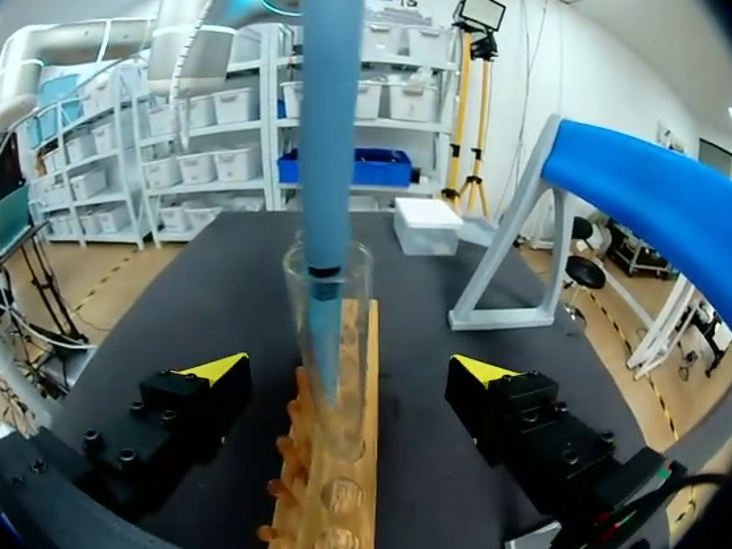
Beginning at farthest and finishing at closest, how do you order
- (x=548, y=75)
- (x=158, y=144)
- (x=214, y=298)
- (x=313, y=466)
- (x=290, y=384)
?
(x=158, y=144) → (x=548, y=75) → (x=214, y=298) → (x=290, y=384) → (x=313, y=466)

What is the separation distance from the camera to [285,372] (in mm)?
272

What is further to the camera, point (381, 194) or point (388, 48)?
point (381, 194)

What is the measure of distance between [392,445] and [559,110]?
2.94m

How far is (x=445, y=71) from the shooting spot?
1.51 m

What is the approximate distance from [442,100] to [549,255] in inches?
65.82

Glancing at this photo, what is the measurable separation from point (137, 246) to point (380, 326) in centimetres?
272.3

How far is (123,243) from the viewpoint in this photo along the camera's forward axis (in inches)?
79.02

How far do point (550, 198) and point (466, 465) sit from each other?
282.3cm

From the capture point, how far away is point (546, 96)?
1747mm

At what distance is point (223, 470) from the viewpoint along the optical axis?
0.557 ft

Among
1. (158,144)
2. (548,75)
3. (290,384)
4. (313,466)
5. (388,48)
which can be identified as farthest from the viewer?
(158,144)

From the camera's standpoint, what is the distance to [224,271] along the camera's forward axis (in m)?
0.42

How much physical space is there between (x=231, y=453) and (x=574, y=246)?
7.651ft

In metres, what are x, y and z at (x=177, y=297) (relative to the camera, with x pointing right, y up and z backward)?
(-0.286, -0.039, -0.354)

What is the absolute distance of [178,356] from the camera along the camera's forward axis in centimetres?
26.5

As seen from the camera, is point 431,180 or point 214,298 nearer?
point 214,298

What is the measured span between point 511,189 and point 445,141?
824 mm

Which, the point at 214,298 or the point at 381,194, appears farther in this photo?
the point at 381,194

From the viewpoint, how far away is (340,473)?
120 mm

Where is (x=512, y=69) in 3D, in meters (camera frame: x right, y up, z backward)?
(1.288, 1.714, -1.645)

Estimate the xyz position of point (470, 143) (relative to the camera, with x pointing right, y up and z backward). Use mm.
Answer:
(872, 1064, -1998)

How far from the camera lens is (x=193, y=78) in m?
0.18
